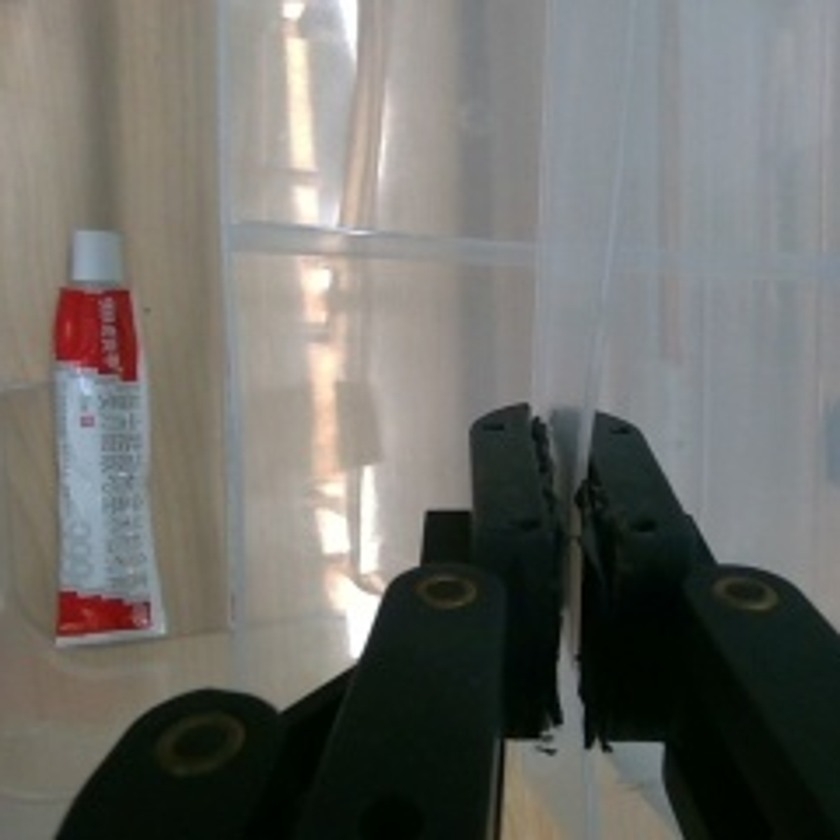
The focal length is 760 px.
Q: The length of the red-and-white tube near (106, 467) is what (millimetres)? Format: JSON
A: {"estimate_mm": 123}
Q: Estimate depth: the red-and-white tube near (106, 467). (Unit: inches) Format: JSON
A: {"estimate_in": 8.9}
